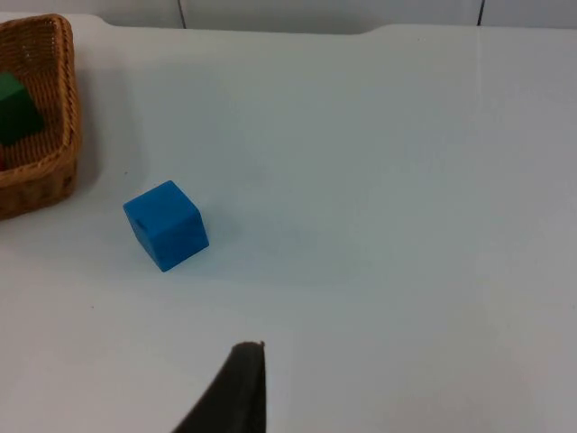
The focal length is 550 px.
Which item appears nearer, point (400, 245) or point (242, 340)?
point (242, 340)

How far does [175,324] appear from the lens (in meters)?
0.453

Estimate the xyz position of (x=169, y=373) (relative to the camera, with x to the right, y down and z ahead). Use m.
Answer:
(-0.090, 0.109, 0.425)

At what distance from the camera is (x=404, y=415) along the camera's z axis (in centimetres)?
39.0

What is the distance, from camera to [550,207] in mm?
502

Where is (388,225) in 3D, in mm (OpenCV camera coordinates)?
(92, -7, 504)

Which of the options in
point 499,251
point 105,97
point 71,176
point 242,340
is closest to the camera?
point 242,340

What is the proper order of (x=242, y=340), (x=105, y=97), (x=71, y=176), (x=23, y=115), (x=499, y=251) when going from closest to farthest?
(x=242, y=340)
(x=499, y=251)
(x=71, y=176)
(x=23, y=115)
(x=105, y=97)

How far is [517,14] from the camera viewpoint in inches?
27.10

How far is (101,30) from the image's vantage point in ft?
2.503

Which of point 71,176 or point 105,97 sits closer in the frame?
point 71,176

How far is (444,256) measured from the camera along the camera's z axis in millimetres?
476

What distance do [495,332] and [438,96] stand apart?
29.9cm

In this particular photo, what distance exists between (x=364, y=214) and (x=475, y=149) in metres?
0.142

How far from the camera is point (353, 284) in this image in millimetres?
464

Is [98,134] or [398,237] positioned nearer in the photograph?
[398,237]

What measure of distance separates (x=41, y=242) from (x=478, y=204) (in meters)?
0.409

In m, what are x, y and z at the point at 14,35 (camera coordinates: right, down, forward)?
(-0.327, -0.237, 0.666)

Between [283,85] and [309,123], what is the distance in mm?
78

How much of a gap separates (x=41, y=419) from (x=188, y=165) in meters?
0.278

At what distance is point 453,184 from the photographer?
0.529 metres

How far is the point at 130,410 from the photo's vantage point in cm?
40.9

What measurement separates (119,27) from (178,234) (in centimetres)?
43.1
